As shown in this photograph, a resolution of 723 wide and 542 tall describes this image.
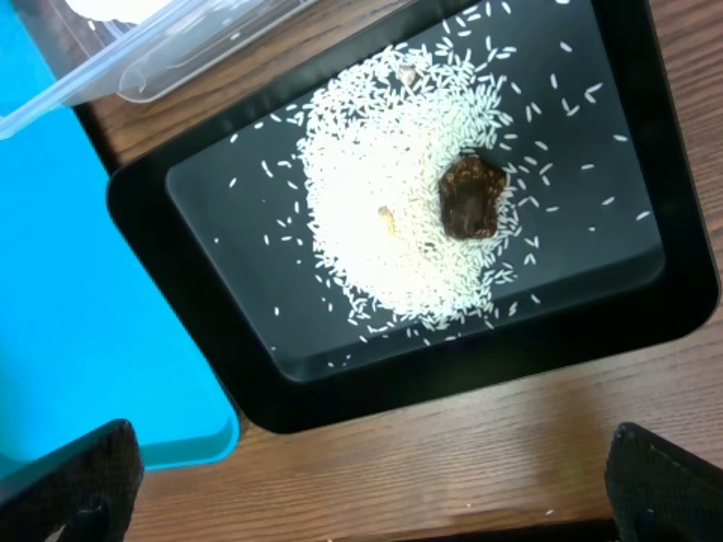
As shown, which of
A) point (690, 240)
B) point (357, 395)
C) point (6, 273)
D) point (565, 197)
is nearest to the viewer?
point (690, 240)

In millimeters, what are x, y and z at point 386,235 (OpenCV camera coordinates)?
(14, -20, 277)

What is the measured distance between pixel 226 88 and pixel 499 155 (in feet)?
0.495

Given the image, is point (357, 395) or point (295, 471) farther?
point (295, 471)

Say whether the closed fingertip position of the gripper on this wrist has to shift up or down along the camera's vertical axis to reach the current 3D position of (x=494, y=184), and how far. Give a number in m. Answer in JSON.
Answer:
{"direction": "up", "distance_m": 0.078}

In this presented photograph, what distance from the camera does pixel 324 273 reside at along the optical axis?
301 mm

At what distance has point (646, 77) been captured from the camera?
204 mm

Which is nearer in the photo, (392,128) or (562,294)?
(392,128)

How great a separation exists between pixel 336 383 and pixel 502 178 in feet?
0.563

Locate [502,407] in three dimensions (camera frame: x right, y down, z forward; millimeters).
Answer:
(92, 89, 318)

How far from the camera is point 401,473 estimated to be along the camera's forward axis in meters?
0.365

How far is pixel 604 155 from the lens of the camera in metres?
0.236

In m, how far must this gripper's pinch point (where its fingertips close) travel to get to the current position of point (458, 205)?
0.167

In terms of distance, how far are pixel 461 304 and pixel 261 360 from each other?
14.2 cm

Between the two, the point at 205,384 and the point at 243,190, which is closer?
the point at 243,190

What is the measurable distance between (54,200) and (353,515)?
1.058 ft

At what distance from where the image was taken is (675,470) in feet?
0.241

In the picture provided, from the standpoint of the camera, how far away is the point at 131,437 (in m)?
0.096

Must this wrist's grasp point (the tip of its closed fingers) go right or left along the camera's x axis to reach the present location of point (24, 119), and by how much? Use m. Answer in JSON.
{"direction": "left", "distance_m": 0.127}

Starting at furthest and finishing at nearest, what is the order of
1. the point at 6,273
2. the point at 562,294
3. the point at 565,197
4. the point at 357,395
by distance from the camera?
the point at 6,273, the point at 357,395, the point at 562,294, the point at 565,197

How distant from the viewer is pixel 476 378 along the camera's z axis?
280 millimetres

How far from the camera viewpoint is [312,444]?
0.372 meters

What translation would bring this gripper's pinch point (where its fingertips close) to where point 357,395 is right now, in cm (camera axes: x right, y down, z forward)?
(-0.4, 4.5, 22.0)

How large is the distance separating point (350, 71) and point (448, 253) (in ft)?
0.359

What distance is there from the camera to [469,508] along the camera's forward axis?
1.196 feet

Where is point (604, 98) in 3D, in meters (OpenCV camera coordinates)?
(0.114, -0.081, 0.225)

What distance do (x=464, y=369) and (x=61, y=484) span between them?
0.793 feet
